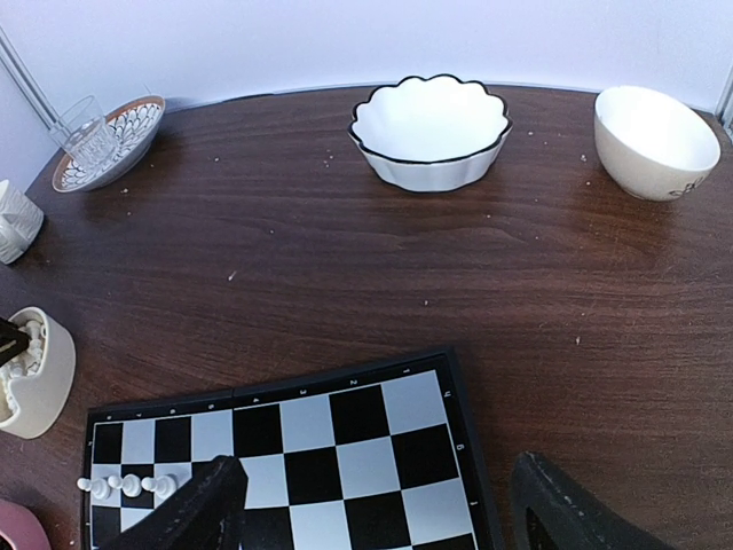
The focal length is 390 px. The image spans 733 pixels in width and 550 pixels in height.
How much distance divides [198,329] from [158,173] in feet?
0.840

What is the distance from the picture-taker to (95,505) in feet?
0.631

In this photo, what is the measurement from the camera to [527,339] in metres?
0.236

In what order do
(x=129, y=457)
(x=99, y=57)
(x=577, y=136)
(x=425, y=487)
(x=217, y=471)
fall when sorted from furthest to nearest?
(x=99, y=57) > (x=577, y=136) > (x=129, y=457) > (x=425, y=487) > (x=217, y=471)

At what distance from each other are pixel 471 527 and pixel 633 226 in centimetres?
25.8

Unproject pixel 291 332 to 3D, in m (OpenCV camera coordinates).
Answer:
(-0.057, 0.043, 0.269)

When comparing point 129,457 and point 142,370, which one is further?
point 142,370

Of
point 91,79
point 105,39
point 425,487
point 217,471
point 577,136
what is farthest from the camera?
point 91,79

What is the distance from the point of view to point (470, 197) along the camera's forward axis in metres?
0.313

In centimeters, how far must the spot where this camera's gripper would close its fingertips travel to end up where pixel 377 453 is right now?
11.5

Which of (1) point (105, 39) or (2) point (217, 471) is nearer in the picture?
(2) point (217, 471)

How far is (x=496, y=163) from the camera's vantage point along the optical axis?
33.1cm

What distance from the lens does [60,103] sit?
1.833ft

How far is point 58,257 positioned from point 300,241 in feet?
1.119

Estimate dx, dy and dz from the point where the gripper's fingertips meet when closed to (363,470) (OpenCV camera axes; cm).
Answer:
(-0.7, 5.3, 10.1)

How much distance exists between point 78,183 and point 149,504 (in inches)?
18.44

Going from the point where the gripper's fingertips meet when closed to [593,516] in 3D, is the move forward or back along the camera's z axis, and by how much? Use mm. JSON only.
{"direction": "back", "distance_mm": 35}

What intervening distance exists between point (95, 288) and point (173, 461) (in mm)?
228

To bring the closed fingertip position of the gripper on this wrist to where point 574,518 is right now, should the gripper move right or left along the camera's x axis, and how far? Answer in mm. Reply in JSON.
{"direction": "right", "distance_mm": 39}

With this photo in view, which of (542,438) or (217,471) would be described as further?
(542,438)

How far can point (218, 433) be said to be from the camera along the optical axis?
0.712ft

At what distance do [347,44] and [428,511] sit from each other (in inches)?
19.21

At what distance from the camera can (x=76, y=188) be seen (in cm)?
39.8

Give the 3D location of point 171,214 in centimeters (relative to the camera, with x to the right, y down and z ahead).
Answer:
(-21.3, -6.1, 37.1)

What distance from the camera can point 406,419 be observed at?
0.206m

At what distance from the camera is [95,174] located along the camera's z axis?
451mm

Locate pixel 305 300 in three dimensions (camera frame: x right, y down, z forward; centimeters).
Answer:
(-4.9, 2.1, 28.2)
